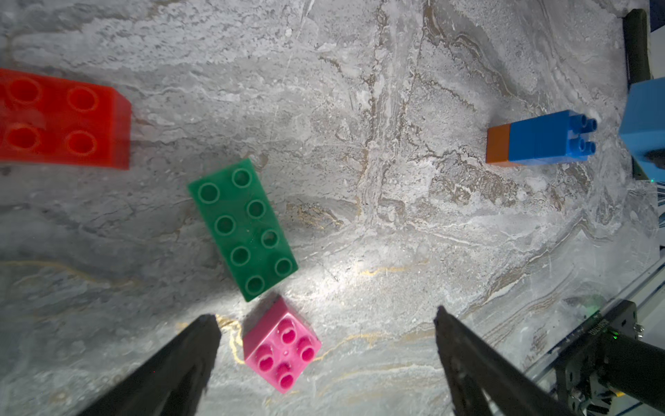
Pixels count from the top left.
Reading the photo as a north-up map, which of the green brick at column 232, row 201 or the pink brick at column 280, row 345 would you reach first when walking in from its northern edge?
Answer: The green brick.
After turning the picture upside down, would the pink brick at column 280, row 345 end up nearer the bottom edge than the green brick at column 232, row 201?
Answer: No.
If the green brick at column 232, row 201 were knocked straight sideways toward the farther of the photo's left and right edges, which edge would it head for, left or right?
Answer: Right.
